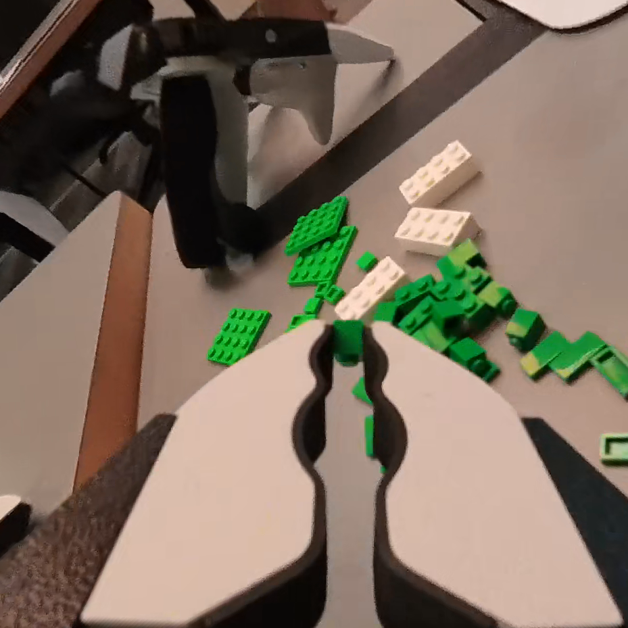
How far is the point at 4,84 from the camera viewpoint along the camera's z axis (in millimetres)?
1471

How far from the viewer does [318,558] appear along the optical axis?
6.9 centimetres

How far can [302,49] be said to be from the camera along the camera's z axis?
1.004ft

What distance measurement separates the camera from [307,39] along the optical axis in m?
0.304

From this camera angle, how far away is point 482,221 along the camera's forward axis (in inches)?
8.69

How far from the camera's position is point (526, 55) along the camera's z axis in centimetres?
26.4

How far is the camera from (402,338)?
11.7 cm

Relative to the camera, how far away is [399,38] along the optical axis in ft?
1.181

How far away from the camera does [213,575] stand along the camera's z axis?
0.218 feet
